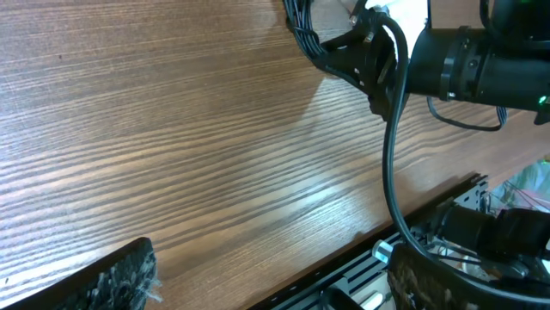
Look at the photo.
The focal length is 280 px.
the rail at pixel column 344, row 281 lateral position vs fingertips: 9.3 centimeters right
Vertical gripper aim correction toward the rail at pixel column 344, row 281 (wrist cam): down
